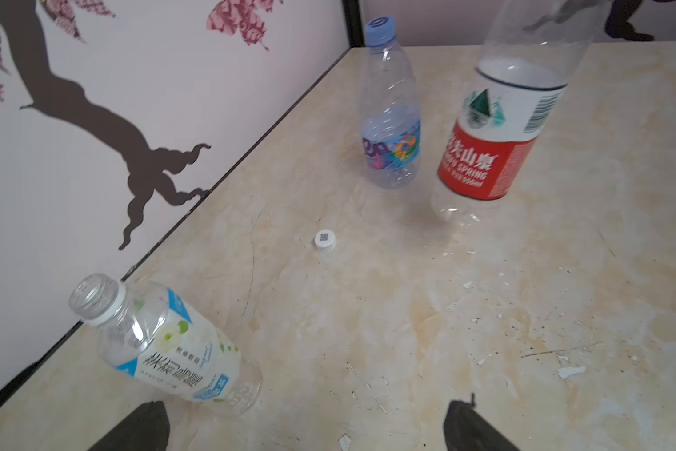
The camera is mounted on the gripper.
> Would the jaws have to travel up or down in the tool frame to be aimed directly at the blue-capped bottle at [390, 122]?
Up.
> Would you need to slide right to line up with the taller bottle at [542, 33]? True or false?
True.
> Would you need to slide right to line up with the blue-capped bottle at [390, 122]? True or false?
True.
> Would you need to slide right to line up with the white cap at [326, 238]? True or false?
True.
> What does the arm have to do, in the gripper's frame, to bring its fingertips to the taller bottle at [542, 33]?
15.9 cm to the right, 11.9 cm up, 17.1 cm forward.
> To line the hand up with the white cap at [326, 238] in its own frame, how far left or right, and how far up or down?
3.9 cm to the right, 8.6 cm down.
